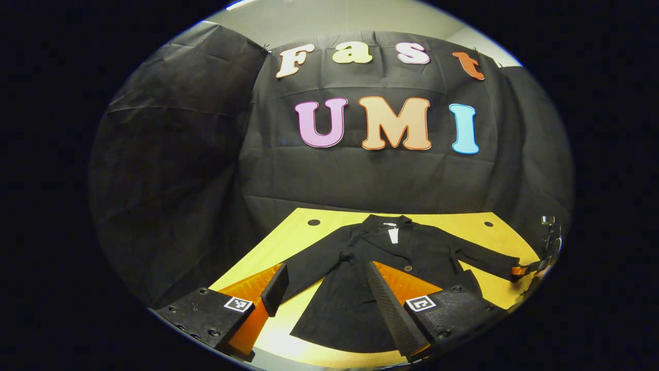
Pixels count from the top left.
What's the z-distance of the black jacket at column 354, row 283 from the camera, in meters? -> 0.308m
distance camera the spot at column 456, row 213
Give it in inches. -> 24.5in
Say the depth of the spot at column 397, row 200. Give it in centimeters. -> 73.0cm
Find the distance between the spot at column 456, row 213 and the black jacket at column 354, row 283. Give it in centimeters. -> 66.5cm
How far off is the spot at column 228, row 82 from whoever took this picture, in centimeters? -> 58.2cm
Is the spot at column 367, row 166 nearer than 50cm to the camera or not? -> no
